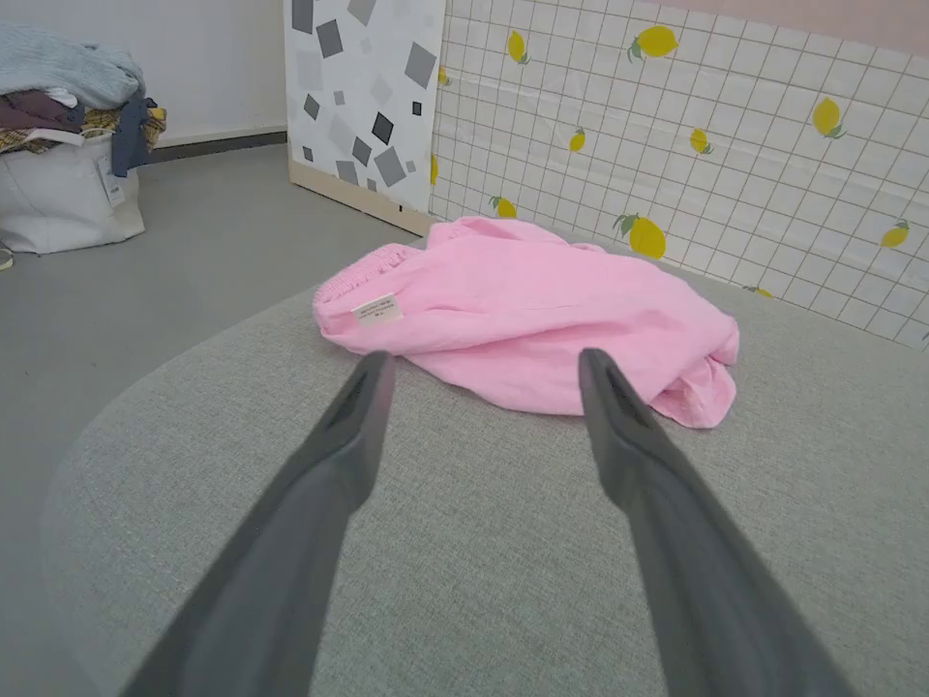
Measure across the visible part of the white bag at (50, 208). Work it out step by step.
Physical size ≈ 21.5 cm
Edges: (41, 153), (58, 251)
Size in the image = √((58 − 41)² + (251 − 153)²) = 99 px
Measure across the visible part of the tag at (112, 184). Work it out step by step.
Physical size ≈ 10.9 cm
Edges: (103, 156), (119, 203)
Size in the image = √((119 − 103)² + (203 − 156)²) = 50 px
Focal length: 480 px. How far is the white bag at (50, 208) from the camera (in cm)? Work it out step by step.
Distance = focal length × physical size ÷ size in the image = 480 × 21.5 ÷ 99 = 104.2 cm
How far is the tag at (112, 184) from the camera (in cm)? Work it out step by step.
Distance = focal length × physical size ÷ size in the image = 480 × 10.9 ÷ 50 = 104.6 cm
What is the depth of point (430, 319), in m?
0.303
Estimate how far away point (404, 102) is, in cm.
118.1
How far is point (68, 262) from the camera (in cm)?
107.4
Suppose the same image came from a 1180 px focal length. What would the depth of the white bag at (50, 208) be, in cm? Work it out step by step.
Distance = focal length × physical size ÷ size in the image = 1180 × 21.5 ÷ 99 = 256.3 cm
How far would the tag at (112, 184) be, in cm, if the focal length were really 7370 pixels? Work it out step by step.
Distance = focal length × physical size ÷ size in the image = 7370 × 10.9 ÷ 50 = 1606.7 cm
